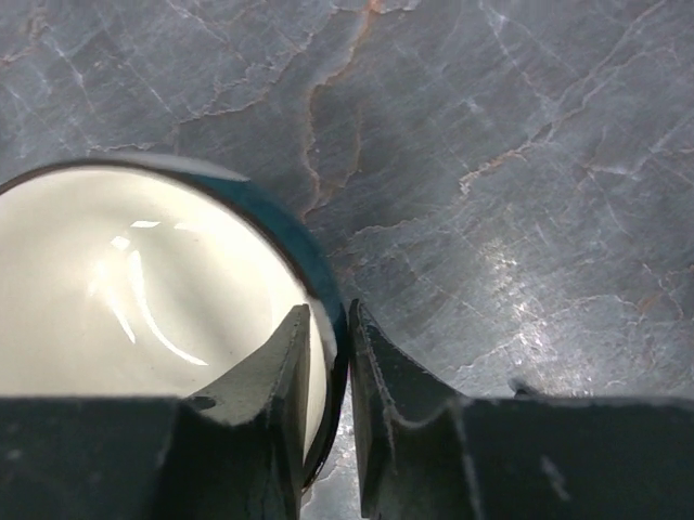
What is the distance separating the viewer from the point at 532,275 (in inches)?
6.40

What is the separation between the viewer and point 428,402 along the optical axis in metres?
0.075

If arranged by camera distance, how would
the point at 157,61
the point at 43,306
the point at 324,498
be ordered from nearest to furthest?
the point at 43,306 < the point at 157,61 < the point at 324,498

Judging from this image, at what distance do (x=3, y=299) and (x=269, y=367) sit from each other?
4.05 inches

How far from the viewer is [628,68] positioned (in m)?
0.147

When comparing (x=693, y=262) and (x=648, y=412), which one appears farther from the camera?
(x=693, y=262)

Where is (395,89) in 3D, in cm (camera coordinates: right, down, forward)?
(1.6, -5.8, 15.9)

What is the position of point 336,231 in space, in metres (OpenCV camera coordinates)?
(-0.004, -0.010, 0.171)

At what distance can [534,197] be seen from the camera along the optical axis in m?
0.158

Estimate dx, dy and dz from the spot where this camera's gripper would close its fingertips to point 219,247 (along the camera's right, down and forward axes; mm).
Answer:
(-37, -21, 7)

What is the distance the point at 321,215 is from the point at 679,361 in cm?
13.2

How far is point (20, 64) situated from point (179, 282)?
0.112m

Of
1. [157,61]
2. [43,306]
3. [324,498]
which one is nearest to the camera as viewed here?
[43,306]

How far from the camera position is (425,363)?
0.175m

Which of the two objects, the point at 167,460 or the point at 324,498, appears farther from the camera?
the point at 324,498

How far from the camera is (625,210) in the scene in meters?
0.154

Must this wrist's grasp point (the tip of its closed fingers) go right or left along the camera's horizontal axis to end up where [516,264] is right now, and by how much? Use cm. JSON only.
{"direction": "right", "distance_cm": 6.4}

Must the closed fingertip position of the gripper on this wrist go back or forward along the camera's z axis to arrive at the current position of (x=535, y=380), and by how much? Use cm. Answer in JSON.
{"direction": "forward", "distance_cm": 2.0}

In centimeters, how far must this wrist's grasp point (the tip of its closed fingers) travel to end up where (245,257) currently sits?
3.5

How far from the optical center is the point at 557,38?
0.148 meters

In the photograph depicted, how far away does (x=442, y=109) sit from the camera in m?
0.158

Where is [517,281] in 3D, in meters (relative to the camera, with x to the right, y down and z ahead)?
(0.059, 0.007, 0.164)

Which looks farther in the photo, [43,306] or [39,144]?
[39,144]

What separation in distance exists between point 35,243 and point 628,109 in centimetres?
18.7

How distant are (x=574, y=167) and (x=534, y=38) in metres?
0.043

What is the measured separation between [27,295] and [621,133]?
195mm

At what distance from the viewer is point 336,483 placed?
19.0cm
